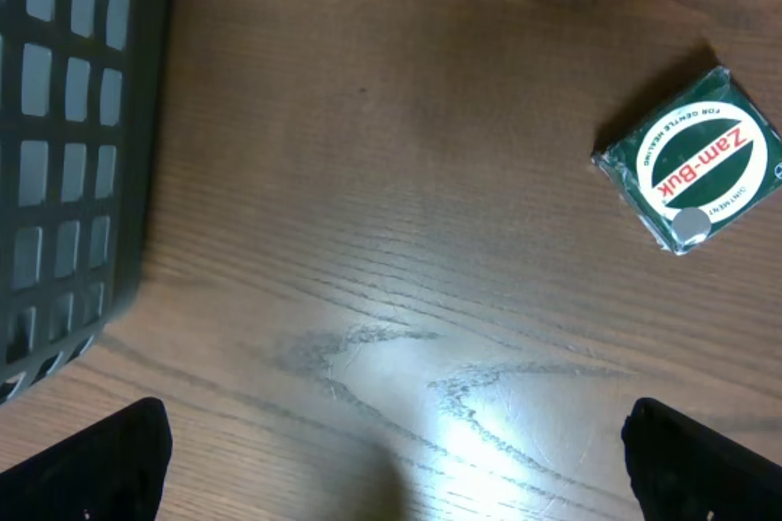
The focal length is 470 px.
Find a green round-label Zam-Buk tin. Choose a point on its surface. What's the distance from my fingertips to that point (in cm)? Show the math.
Where the fingertips would meet: pixel (387, 427), depth ≈ 9.5 cm
Green round-label Zam-Buk tin: pixel (702, 160), depth ≈ 21.4 cm
Ahead = object depth - fingertip depth = 21.4 - 9.5 = 11.9 cm
Right of the fingertips ≈ 14.3 cm
Down from the fingertips ≈ -8.0 cm
Distance = √(ahead² + right² + down²) = √(11.9² + 14.3² + (-8.0)²) = 20.3 cm
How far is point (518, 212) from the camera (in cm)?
25.6
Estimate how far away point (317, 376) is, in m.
0.293
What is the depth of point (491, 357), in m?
0.272
